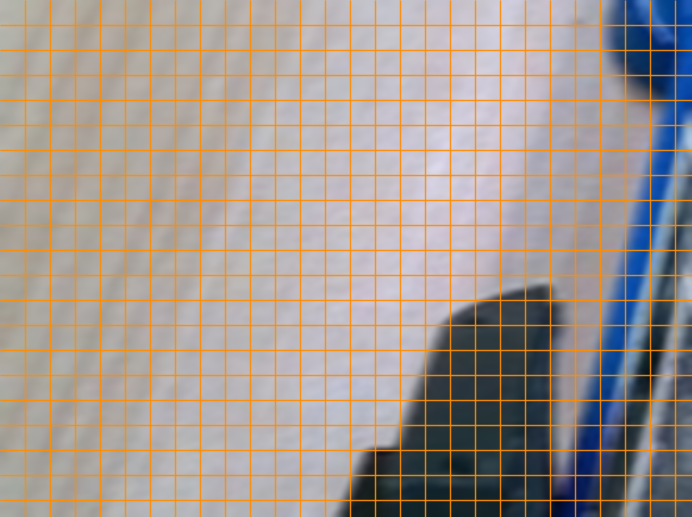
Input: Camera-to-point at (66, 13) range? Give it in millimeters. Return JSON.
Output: {"estimate_mm": 168}
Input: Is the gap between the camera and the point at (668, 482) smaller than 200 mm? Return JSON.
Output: {"estimate": true}
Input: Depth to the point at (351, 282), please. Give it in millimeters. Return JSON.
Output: {"estimate_mm": 145}
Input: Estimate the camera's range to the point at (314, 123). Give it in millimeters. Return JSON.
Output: {"estimate_mm": 153}
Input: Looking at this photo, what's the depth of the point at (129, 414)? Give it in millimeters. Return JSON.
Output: {"estimate_mm": 146}
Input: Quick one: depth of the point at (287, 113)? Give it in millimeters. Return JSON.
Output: {"estimate_mm": 155}
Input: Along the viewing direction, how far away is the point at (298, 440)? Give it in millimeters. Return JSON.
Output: {"estimate_mm": 140}
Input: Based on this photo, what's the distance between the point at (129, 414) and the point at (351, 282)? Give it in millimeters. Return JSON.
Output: {"estimate_mm": 31}
